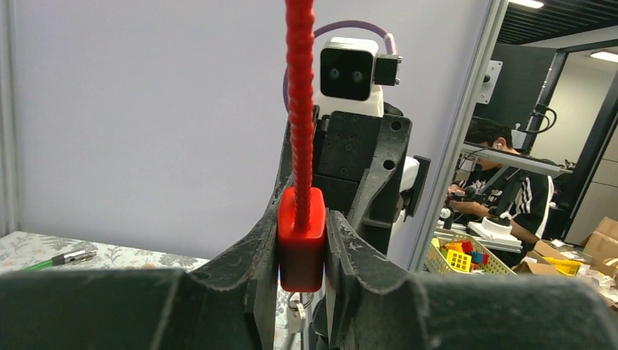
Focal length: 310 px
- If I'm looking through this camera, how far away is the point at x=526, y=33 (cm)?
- About 391.8 cm
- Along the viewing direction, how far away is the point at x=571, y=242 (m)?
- About 3.915 m
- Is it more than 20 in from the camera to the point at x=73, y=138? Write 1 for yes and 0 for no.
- 1
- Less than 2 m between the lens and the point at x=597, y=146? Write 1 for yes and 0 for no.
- 0
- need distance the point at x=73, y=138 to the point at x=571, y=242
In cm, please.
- About 508.4 cm
